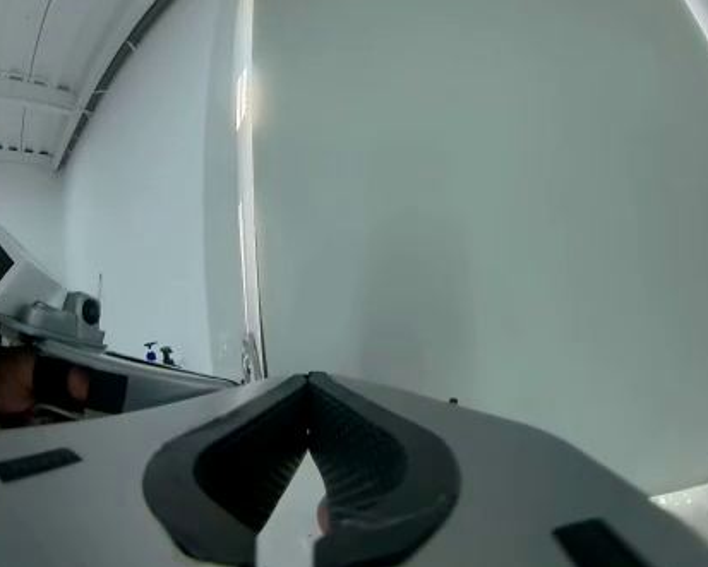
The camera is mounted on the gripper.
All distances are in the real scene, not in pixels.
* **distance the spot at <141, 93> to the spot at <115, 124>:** 38 cm
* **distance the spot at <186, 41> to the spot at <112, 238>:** 109 cm
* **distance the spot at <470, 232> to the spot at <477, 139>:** 21 cm
